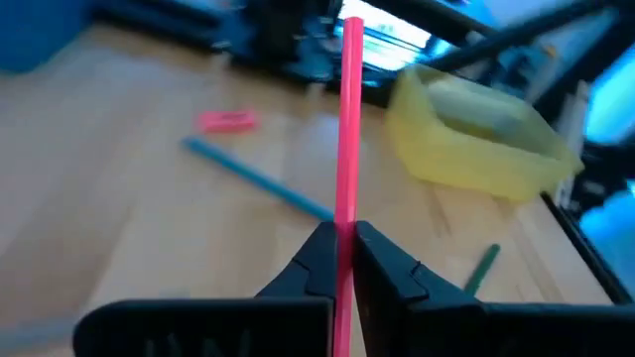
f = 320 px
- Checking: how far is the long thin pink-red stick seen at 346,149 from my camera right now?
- 0.113 metres
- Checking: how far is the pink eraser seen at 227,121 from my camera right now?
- 0.281 metres
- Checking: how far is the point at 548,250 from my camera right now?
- 0.321 metres
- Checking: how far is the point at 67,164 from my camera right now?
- 0.206 metres
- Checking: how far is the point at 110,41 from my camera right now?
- 0.309 metres
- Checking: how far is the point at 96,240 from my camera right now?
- 0.180 metres
